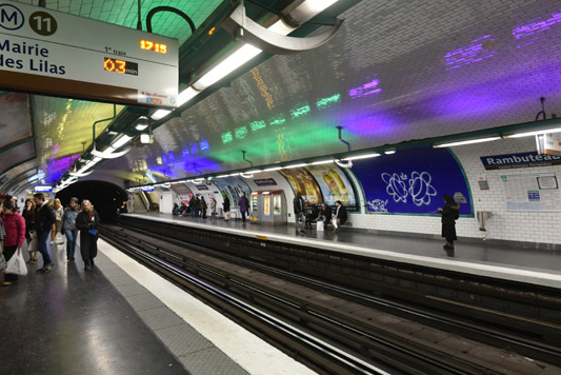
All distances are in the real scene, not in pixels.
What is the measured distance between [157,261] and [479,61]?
11.4 m

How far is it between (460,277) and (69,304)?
291 inches

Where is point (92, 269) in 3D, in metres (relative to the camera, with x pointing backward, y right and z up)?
(-7.39, -4.32, -1.86)

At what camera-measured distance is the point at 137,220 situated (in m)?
30.1

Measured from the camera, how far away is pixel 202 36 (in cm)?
343

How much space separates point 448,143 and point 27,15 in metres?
8.38

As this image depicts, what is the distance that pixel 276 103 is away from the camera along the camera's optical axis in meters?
8.75

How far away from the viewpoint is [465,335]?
20.6ft

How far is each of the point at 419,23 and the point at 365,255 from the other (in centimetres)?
583

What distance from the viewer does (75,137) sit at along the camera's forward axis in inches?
438

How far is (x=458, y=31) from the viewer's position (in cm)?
519

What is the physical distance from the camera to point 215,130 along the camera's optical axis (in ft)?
38.4

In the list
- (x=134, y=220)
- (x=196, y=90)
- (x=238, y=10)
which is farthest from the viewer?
(x=134, y=220)

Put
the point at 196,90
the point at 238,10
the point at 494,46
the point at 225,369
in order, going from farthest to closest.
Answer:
the point at 494,46 > the point at 196,90 > the point at 225,369 > the point at 238,10

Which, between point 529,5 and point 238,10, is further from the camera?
point 529,5

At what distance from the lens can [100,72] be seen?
3011 mm

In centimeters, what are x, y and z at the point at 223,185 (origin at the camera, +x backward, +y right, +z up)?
(-2232, -388, 11)

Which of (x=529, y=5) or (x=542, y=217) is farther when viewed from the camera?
(x=542, y=217)

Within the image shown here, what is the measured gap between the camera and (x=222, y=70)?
123 inches

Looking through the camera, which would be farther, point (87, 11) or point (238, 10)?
point (87, 11)

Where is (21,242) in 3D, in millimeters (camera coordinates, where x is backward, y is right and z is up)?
(-6543, -5347, -1140)

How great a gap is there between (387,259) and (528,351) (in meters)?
3.37

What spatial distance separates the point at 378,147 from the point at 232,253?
846 cm
